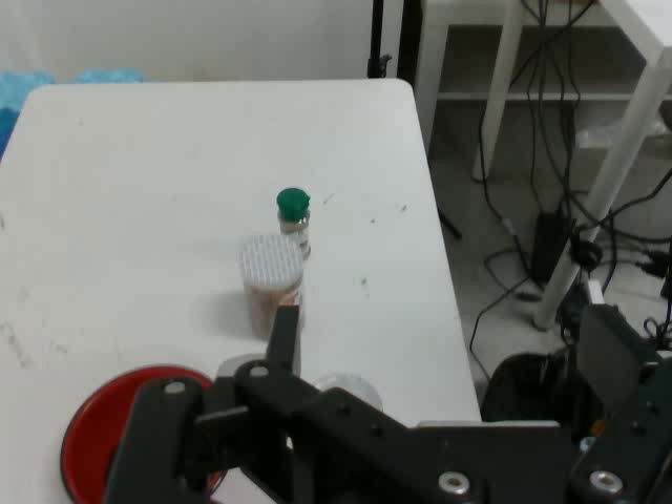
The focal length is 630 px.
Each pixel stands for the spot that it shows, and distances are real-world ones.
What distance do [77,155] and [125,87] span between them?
6.18 inches

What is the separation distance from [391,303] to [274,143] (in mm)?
317

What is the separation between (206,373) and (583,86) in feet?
3.981

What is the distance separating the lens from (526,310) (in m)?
1.411

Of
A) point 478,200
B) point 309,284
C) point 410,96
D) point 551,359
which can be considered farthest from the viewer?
point 478,200

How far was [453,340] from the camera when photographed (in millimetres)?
720

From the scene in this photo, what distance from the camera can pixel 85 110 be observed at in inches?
37.74

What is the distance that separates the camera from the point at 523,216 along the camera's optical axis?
5.162 feet

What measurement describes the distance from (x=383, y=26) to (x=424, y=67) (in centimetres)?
16.3

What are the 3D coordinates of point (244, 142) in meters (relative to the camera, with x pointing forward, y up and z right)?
(0.920, 0.158, -0.134)

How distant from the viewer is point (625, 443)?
0.105m

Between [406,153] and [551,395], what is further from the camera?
[551,395]

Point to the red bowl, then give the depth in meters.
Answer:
(100, 425), 0.616 meters

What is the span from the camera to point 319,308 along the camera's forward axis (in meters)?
0.745

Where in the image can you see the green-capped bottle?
(292,215)

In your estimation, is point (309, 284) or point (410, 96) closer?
point (309, 284)

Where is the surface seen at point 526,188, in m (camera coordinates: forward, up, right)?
(1.633, 0.161, 0.486)

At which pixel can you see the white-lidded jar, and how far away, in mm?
(274, 277), 626 mm

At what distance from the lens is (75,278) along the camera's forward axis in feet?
2.517

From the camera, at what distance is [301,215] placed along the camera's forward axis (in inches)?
28.40
